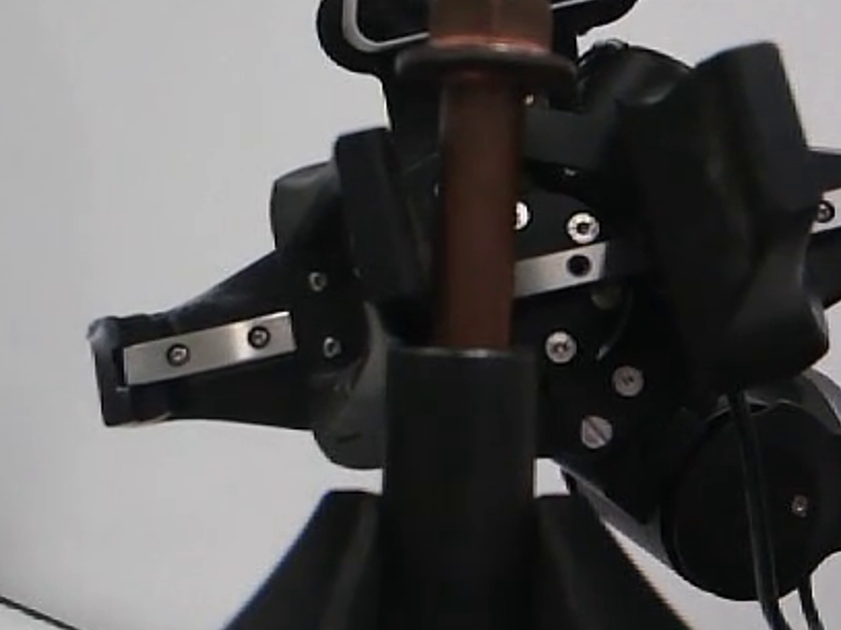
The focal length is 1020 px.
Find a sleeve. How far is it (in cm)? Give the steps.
Pixel: (453, 505)
Opposite edges: (383, 504), (532, 508)
Apparent size = sqrt((532 - 383)^2 + (508 - 504)^2) = 149 px
Real size ≈ 1.6 cm
Depth = focal length * real size / apparent size = 1020 * 1.6 / 149 = 11.0 cm
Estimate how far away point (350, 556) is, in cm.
9.7
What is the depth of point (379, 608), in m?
0.108
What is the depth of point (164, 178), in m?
0.774
